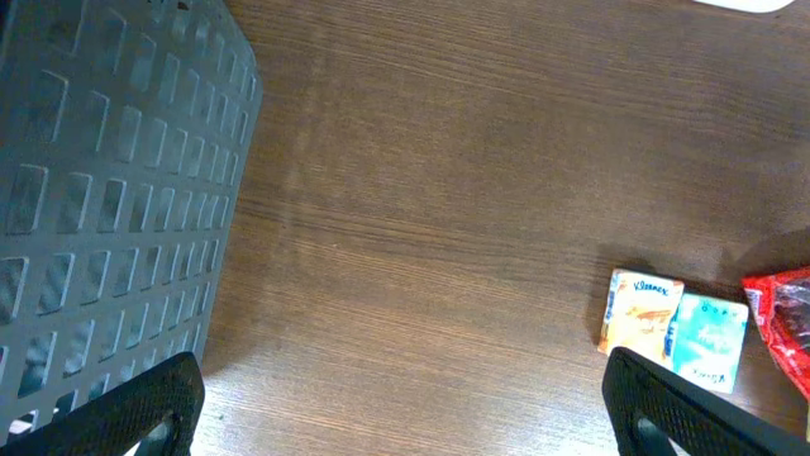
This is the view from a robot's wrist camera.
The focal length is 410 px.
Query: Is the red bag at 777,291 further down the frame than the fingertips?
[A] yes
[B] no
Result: [B]
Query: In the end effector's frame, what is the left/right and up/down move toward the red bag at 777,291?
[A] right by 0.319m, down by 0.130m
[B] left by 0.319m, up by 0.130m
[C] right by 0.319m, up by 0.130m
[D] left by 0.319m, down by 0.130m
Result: [A]
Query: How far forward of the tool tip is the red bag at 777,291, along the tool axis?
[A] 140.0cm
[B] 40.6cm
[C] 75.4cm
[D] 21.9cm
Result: [D]
